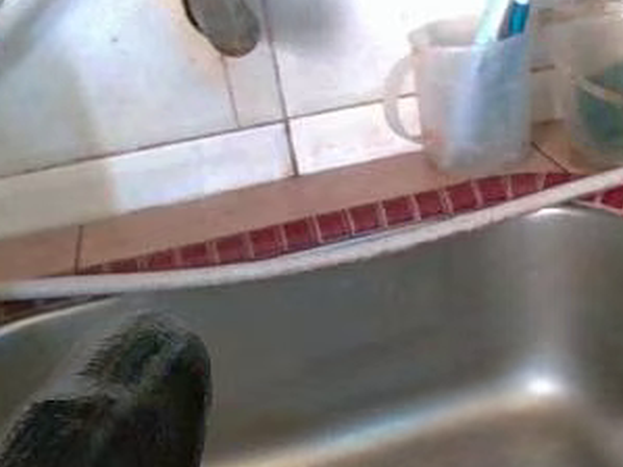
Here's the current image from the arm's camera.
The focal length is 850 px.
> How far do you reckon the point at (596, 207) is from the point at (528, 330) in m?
around 0.089 m
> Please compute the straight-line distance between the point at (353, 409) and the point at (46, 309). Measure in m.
around 0.186 m
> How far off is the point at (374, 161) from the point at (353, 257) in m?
around 0.108 m
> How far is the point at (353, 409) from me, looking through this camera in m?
around 0.511 m
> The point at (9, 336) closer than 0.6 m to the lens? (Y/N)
Y
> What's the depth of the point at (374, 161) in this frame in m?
around 0.539 m
